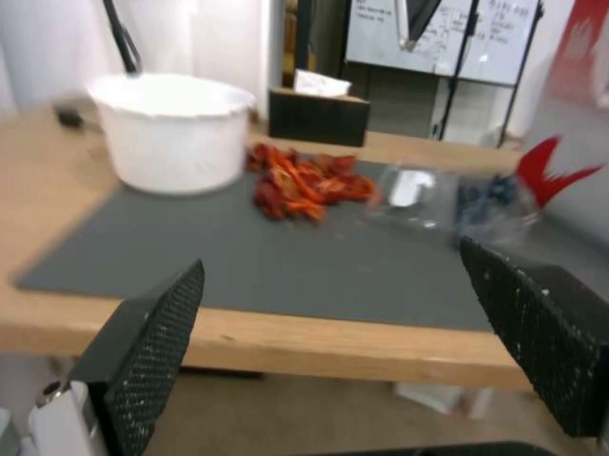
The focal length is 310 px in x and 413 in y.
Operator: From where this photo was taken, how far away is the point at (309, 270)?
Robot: Around 32.8 cm
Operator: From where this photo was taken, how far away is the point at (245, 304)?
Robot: Around 27.8 cm
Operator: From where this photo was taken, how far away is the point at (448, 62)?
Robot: Around 249.1 cm
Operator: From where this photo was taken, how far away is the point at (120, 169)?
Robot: Around 40.7 cm
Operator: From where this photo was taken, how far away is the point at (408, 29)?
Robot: Around 104.2 cm
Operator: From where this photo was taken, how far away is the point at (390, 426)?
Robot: Around 113.5 cm
